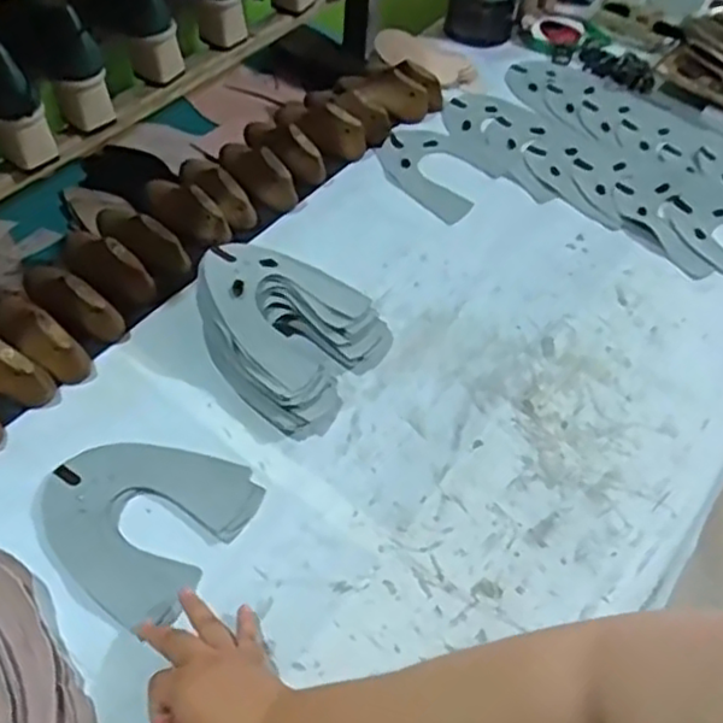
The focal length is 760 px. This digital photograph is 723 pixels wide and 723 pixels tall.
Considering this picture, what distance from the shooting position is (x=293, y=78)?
130.6 centimetres

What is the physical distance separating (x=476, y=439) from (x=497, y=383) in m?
0.075

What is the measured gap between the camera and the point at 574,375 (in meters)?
0.819

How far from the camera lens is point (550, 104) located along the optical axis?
3.627 feet

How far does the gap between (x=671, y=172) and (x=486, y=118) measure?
26.4 centimetres

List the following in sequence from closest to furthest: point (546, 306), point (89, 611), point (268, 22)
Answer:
point (89, 611) < point (546, 306) < point (268, 22)

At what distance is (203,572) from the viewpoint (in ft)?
2.171

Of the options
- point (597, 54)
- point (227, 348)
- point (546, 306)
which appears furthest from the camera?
point (597, 54)

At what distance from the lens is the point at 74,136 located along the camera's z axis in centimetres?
83.9

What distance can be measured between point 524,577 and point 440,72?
0.755 meters

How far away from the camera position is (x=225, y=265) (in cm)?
76.8

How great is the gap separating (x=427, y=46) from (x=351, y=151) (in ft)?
0.860

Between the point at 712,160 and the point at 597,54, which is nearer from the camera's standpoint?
the point at 712,160

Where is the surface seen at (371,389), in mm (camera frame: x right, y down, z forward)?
(11, 29, 790)

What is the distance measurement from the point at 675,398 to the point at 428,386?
0.879 feet

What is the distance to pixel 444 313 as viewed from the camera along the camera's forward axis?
0.866m

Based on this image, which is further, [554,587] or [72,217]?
[72,217]

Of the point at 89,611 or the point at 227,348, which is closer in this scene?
the point at 89,611

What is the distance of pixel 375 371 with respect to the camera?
80.2 cm

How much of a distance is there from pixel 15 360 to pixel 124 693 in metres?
0.322

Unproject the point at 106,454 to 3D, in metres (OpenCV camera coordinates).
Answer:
(-0.240, 0.088, 0.715)

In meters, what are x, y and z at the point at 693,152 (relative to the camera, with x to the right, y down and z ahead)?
(0.465, -0.293, 1.062)

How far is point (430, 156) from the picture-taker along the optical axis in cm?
102.5
